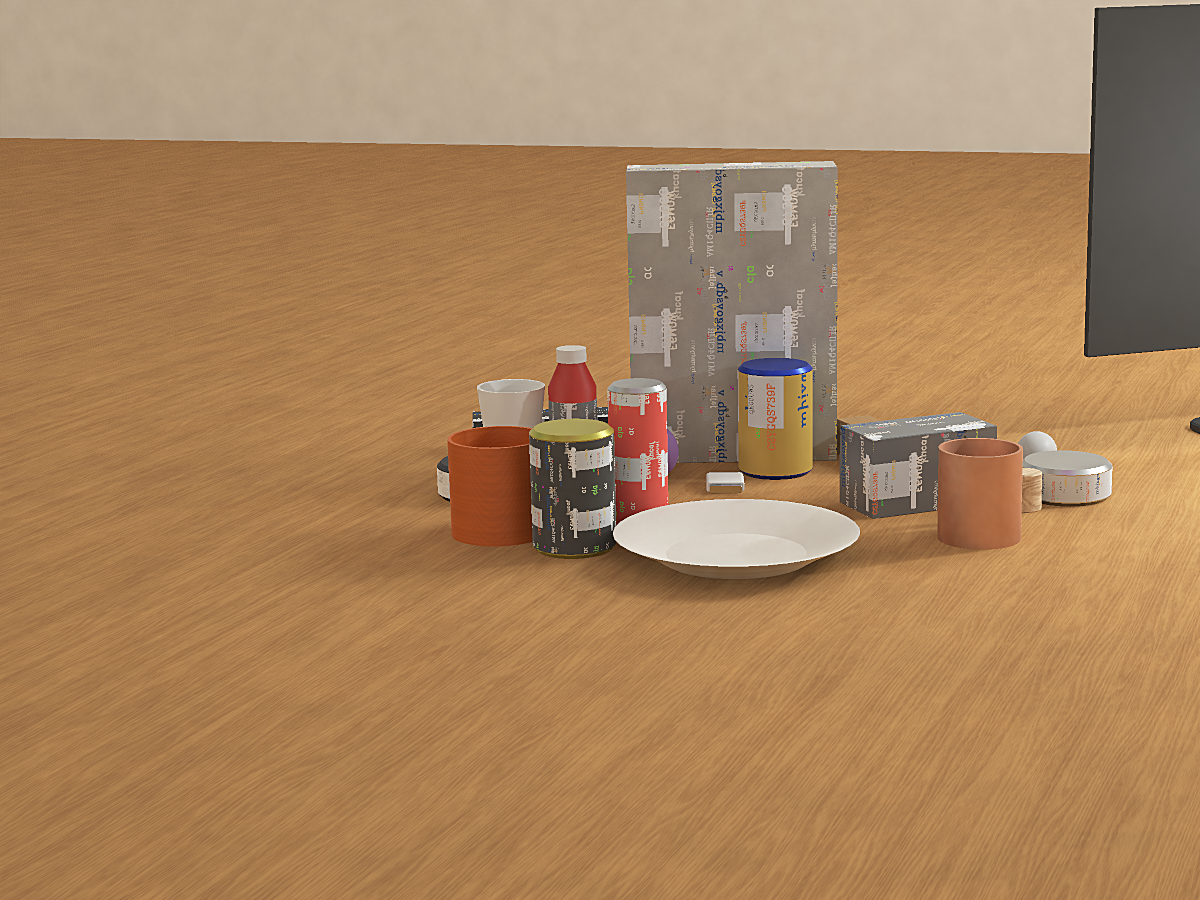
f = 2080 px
more distant: pixel x=866, y=446 or pixel x=269, y=124 = Pixel x=269, y=124
Distance (the mug at pixel x=979, y=493, the plate at pixel x=736, y=536) = 0.2 metres
estimated depth of the box at pixel x=899, y=461 = 1.9 metres
distance from camera to the plate at pixel x=736, y=536 = 1.8 metres
closest between pixel x=292, y=136 and the can at pixel x=639, y=444 = The can at pixel x=639, y=444
